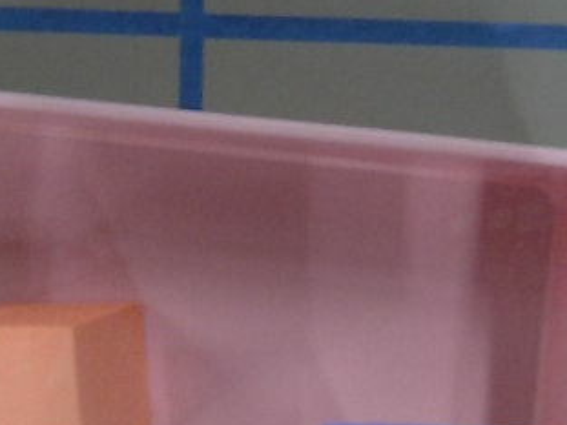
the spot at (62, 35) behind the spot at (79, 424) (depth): 6.1 cm.
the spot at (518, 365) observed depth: 32.4 cm.
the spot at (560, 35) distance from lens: 31.7 cm.
